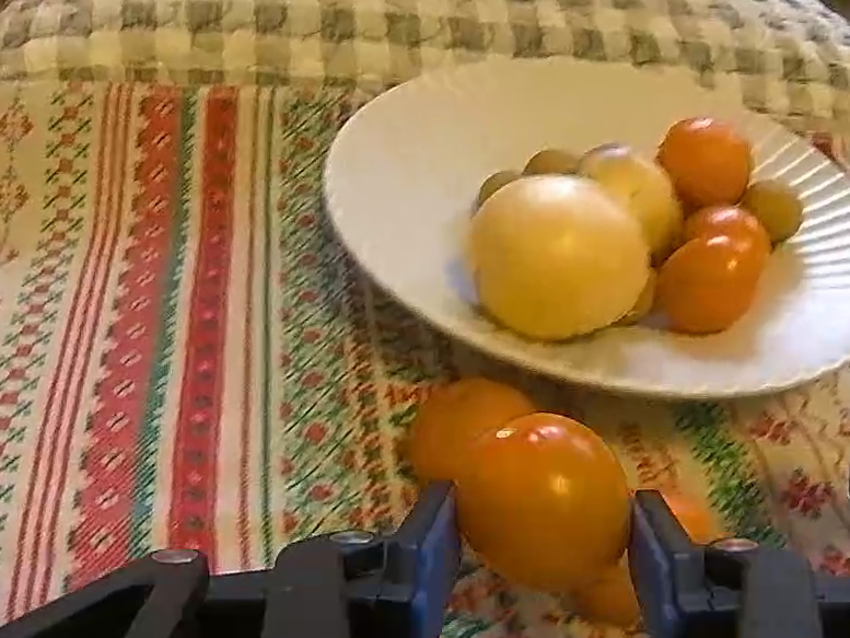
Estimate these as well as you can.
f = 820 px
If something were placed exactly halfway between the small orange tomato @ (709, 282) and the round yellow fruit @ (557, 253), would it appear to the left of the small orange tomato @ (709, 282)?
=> yes
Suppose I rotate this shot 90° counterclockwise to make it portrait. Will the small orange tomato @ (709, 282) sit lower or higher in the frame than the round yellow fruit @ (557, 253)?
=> higher
